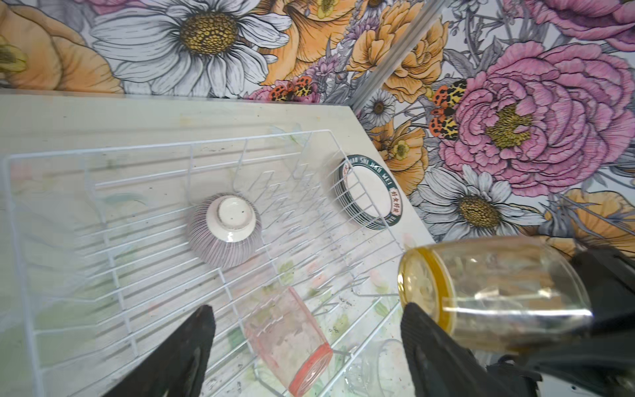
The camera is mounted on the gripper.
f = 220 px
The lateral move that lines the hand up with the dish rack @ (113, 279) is 24.9 cm left.
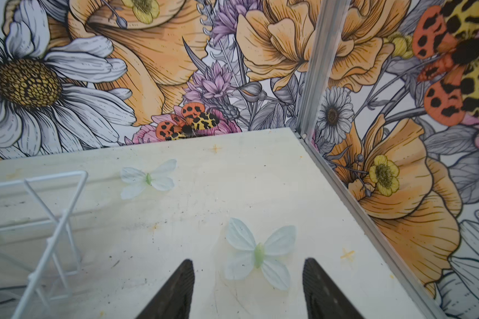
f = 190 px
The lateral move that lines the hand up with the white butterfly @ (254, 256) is 1.1 cm right.
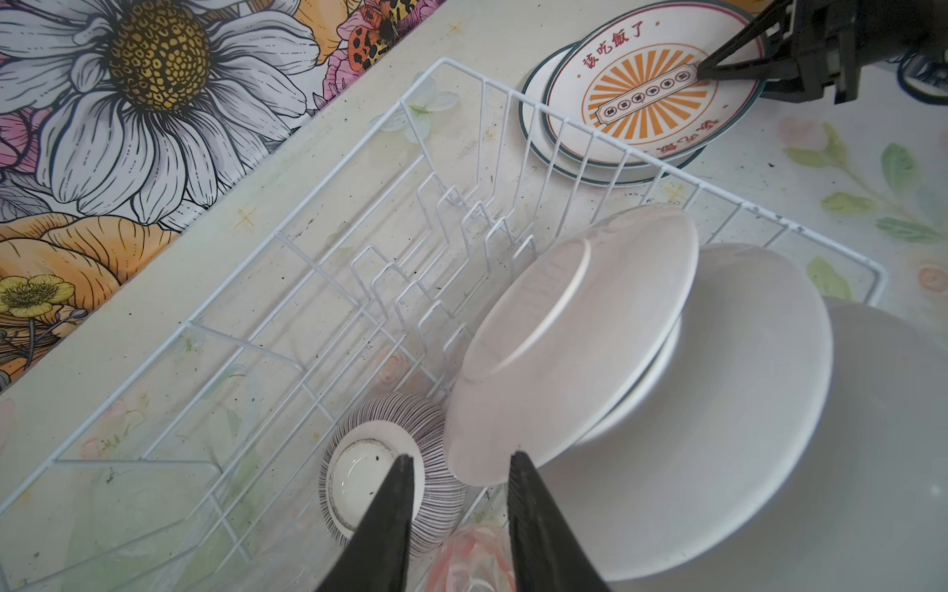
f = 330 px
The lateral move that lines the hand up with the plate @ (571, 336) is 5.1 cm right.
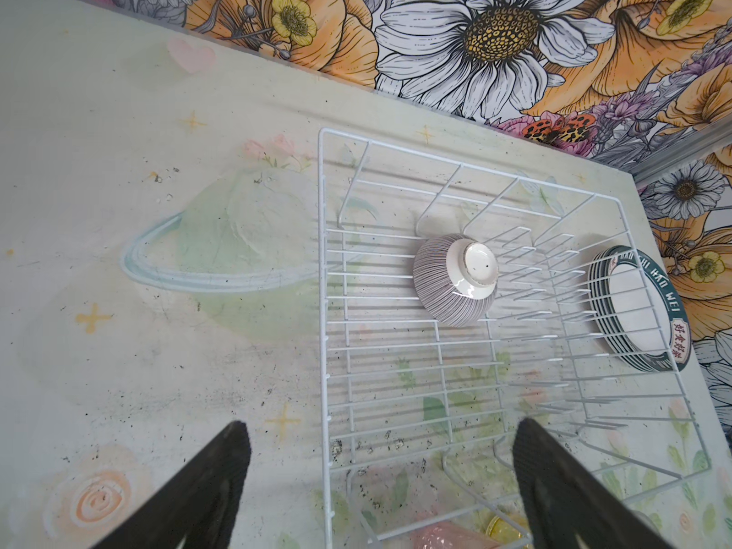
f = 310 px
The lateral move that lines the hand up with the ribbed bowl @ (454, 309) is 8.4 cm right.
